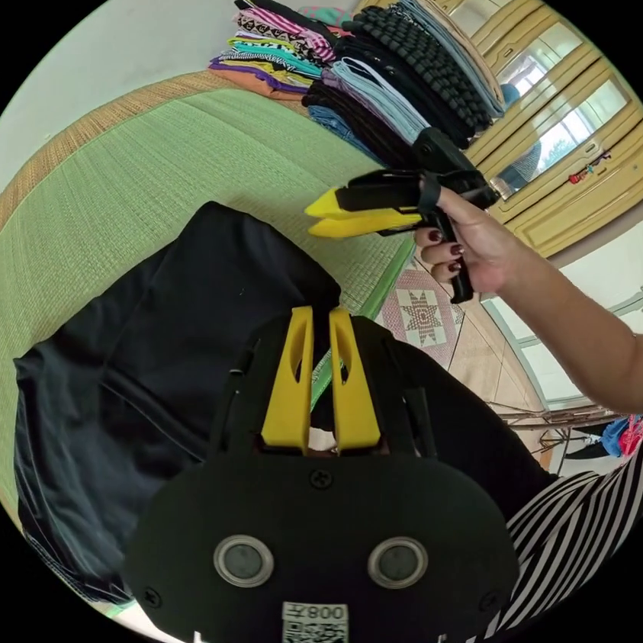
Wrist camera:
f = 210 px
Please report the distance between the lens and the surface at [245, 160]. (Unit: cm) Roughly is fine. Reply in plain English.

The depth is 29 cm.

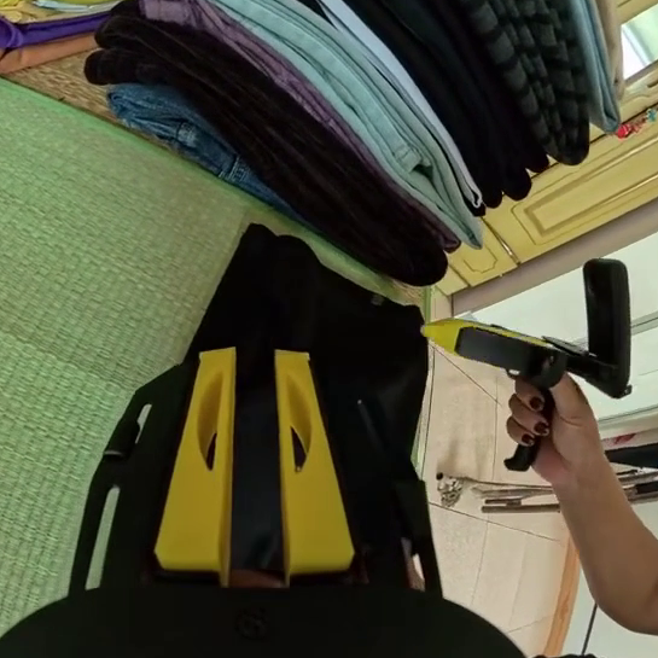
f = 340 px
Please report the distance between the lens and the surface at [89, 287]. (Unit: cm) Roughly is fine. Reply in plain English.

The depth is 18 cm.

